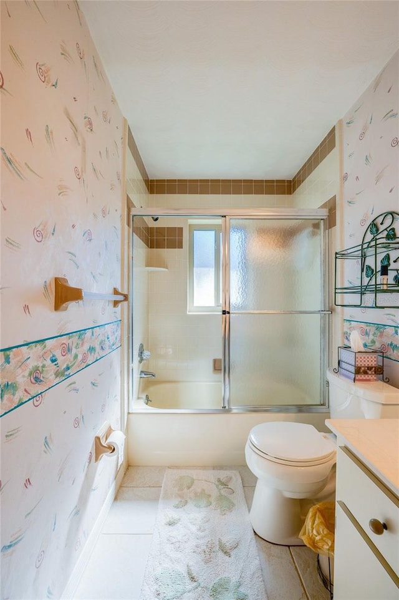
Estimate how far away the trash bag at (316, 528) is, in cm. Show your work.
Endpoints: (325, 501), (323, 555)
Physical span ≈ 21.7 cm
Span in the image = √((325 − 323)² + (555 − 501)²) = 54 px
Focal length ≈ 270 px
Depth = focal length × physical span / span in the image = 270 × 21.7 / 54 = 108.5 cm
